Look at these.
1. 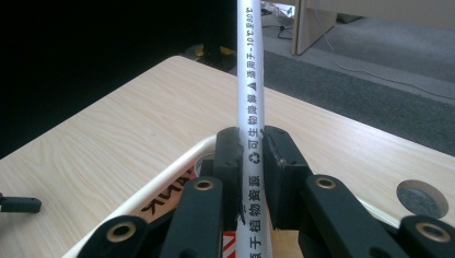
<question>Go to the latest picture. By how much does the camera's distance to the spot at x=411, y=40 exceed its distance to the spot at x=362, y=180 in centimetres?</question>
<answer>About 132.0 centimetres</answer>
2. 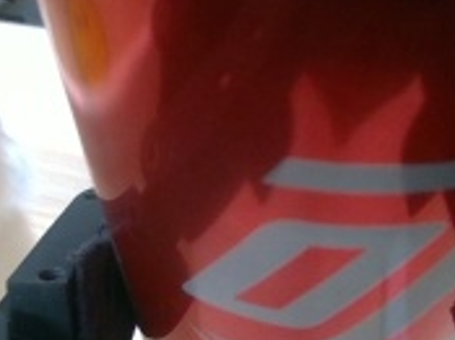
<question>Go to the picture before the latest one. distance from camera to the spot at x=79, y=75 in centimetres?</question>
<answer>About 98.9 centimetres</answer>
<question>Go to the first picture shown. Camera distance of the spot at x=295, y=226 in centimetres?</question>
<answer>About 7.7 centimetres</answer>
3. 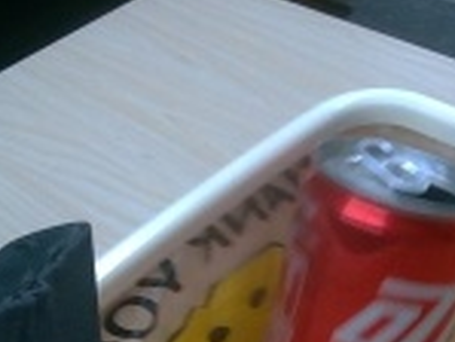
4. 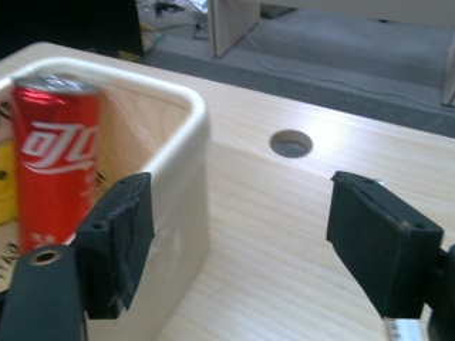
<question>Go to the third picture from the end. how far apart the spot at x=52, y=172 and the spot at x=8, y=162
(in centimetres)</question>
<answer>About 18.9 centimetres</answer>
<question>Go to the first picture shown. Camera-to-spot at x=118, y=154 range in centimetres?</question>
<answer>About 38.0 centimetres</answer>
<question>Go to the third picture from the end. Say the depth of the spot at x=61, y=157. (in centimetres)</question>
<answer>About 33.9 centimetres</answer>
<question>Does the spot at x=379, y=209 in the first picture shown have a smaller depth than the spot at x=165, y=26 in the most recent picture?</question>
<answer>Yes</answer>
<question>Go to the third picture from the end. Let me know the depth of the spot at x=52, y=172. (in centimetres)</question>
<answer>About 33.0 centimetres</answer>
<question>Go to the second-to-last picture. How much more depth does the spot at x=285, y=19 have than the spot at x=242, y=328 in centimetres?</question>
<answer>About 31.6 centimetres</answer>
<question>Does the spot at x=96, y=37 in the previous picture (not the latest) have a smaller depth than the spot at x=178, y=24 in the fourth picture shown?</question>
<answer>Yes</answer>
